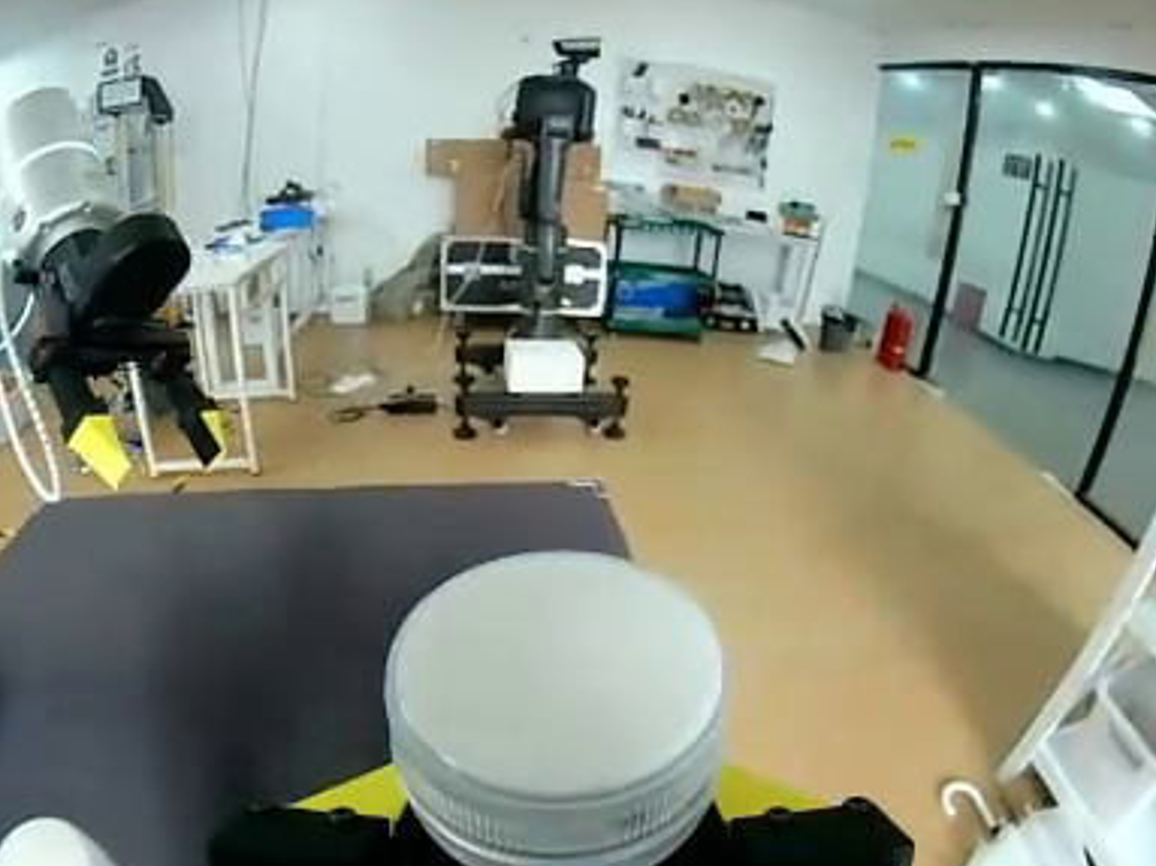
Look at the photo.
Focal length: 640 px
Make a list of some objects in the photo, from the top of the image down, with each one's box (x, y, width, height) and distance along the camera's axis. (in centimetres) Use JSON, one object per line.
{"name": "cardboard box", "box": [426, 139, 181, 102], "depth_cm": 340.5}
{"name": "white table", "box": [175, 232, 130, 166], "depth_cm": 175.1}
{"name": "white storage bin", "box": [326, 284, 42, 42], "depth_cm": 362.6}
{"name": "red fire extinguisher", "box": [875, 305, 40, 66], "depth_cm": 378.4}

